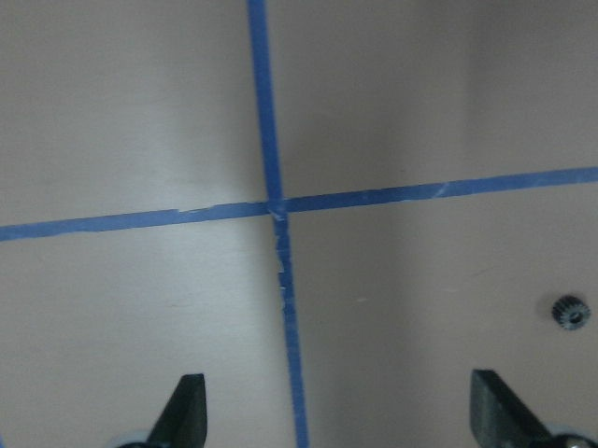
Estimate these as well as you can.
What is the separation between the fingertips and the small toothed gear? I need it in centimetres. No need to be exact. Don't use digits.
twenty-three centimetres
